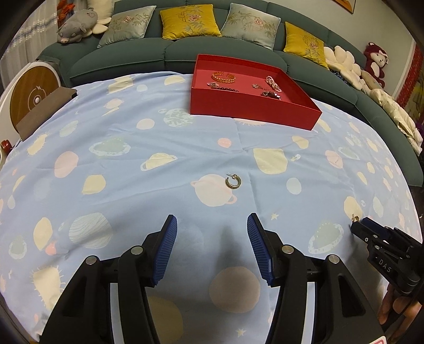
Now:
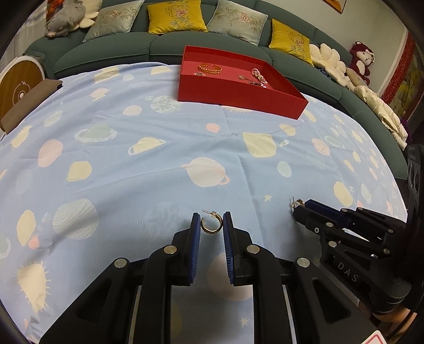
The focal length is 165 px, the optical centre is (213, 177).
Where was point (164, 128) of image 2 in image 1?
[176, 143]
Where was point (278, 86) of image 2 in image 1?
[292, 95]
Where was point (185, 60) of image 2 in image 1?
[198, 69]
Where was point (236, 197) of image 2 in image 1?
[244, 215]
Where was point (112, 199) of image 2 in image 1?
[125, 214]
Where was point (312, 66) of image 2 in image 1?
[327, 70]
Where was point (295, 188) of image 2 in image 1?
[304, 206]
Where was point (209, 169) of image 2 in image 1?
[219, 187]
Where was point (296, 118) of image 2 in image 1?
[310, 129]
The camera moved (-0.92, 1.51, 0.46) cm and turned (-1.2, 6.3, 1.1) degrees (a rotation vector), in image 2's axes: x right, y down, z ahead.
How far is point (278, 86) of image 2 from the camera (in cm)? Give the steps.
Match in image 1: (292, 95)
Lens distortion: too large to triangulate
Depth by eye ≈ 33.6 cm
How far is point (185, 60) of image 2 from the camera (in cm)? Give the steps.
Match in image 1: (198, 69)
Lens distortion: too large to triangulate
Depth by eye ≈ 35.6 cm
